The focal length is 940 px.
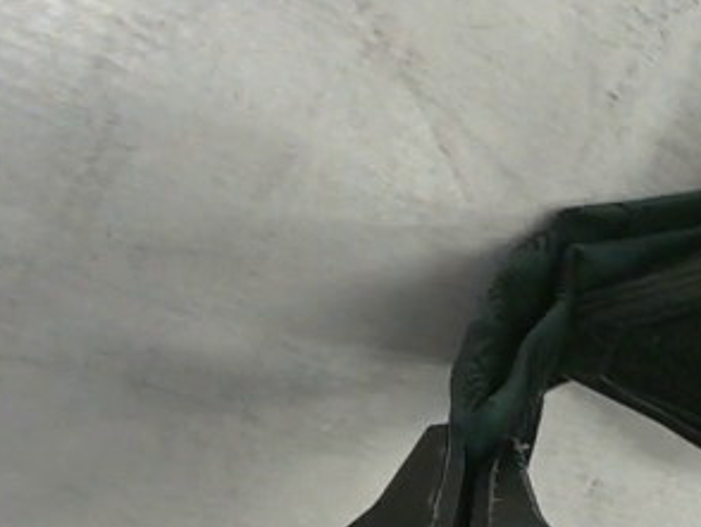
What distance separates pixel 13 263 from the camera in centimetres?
16.1

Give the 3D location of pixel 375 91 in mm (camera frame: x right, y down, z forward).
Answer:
(5, -32, 180)

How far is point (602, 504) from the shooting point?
0.233 meters

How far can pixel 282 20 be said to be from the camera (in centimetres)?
16.9

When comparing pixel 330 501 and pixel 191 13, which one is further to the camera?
pixel 330 501

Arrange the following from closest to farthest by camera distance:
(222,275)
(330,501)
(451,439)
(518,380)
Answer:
(451,439) < (518,380) < (222,275) < (330,501)

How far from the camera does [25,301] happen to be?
0.163 m

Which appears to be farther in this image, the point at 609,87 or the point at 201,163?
the point at 609,87

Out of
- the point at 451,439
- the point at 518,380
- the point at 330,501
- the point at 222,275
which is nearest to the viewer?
the point at 451,439

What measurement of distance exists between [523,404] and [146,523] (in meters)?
0.077

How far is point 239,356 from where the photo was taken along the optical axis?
0.594ft

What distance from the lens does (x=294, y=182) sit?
0.177 metres

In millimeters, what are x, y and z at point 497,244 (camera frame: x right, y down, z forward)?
(31, -4, 199)

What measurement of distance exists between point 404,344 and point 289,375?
0.083ft

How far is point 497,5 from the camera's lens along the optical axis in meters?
0.186

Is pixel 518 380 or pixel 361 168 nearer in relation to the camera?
pixel 518 380

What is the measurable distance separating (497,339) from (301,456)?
0.049m

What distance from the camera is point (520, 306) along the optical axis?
0.623 feet

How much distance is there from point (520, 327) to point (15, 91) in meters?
0.095

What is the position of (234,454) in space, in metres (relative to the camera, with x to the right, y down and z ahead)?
(-0.022, 0.037, 0.185)

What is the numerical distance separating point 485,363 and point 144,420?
2.48 inches

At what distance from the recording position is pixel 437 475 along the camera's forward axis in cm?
11.8

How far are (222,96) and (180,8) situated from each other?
0.051 ft
